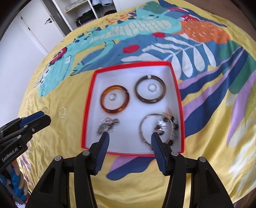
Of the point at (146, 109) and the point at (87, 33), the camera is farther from the point at (87, 33).
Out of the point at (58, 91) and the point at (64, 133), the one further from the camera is the point at (58, 91).
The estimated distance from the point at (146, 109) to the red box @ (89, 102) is 136 mm.
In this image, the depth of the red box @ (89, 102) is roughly 227 mm.
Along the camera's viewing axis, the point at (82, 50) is 391 mm out.
